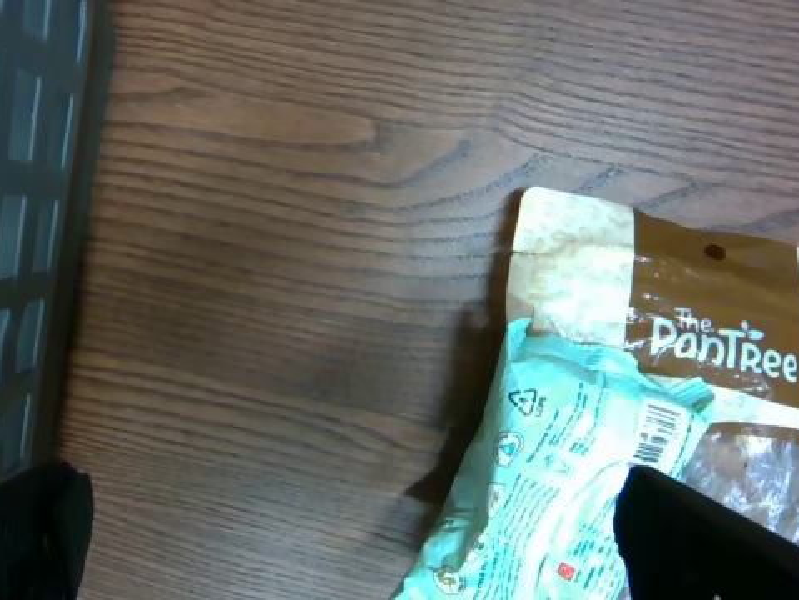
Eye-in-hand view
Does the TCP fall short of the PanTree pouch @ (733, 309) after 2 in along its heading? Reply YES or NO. YES.
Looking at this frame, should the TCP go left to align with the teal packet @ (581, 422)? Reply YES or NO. NO.
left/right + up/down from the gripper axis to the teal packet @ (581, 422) Move the gripper 8.1 cm to the right and 4.4 cm down.
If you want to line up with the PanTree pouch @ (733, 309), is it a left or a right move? Right, that's it.
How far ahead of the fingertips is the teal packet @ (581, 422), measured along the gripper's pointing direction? Estimated 7.4 cm.
